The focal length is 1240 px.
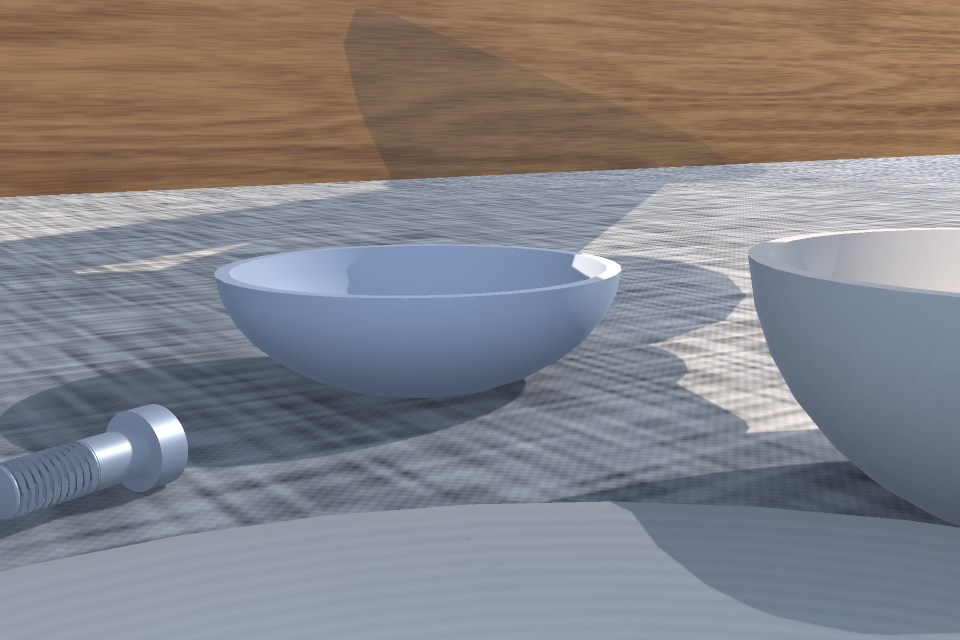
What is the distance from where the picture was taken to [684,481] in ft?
0.62

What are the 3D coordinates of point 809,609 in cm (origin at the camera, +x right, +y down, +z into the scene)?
(3.0, 2.6, 11.3)

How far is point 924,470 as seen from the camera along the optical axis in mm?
155

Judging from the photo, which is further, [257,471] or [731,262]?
[731,262]

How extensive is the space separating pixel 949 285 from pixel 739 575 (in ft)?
0.37

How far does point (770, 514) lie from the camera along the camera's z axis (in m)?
0.13

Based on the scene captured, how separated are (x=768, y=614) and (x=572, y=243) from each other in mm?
400

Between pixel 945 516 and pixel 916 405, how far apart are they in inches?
1.02

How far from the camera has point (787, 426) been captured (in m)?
0.22

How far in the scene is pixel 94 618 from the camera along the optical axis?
0.11 metres

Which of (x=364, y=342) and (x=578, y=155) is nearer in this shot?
(x=364, y=342)

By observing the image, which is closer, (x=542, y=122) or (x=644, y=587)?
(x=644, y=587)

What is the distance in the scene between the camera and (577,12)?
3.322 ft

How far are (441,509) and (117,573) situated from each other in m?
0.03

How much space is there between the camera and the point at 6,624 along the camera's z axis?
0.11 m

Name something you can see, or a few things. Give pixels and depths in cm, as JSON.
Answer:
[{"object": "bowl", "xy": [418, 326], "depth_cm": 21.8}]

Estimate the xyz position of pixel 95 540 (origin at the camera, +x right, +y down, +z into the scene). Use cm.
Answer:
(-5.1, 3.0, 16.5)

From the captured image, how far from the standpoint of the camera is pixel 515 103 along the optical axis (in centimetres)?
99.2
